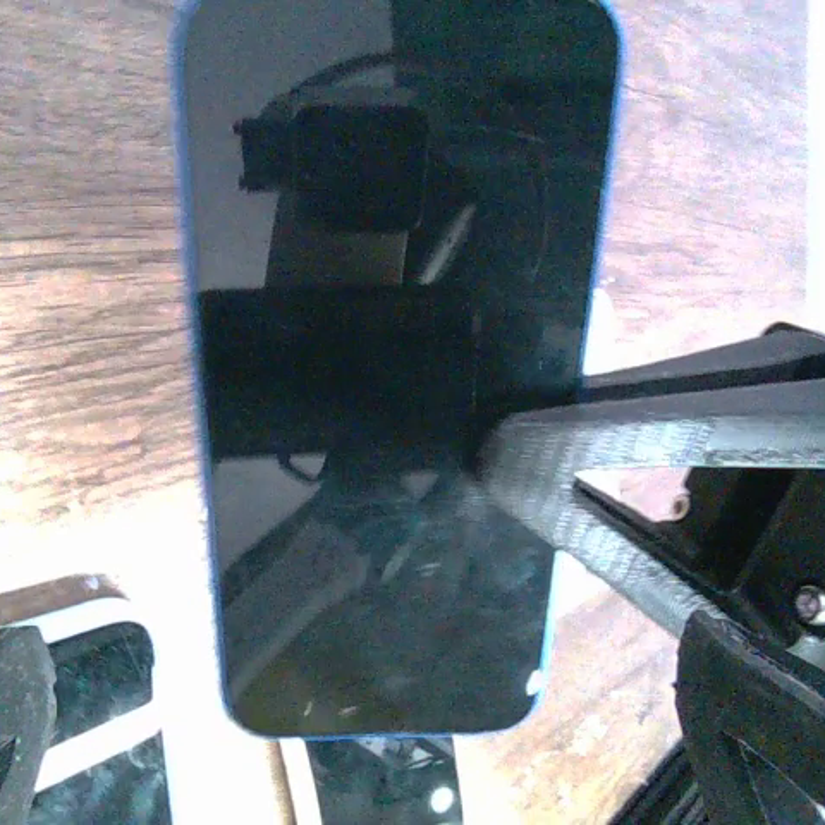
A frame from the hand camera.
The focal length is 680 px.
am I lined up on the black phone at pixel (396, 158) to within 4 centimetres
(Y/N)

N

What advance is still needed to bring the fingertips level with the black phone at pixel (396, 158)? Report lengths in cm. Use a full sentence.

To be level with the black phone at pixel (396, 158), the gripper must still advance 4.3 centimetres.

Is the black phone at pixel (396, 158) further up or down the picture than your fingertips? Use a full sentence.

In the picture, the black phone at pixel (396, 158) appears further up.

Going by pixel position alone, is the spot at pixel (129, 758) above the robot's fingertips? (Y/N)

N.

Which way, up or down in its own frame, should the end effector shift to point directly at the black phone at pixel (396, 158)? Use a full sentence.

In the tool frame, the vertical direction toward the black phone at pixel (396, 158) is up.

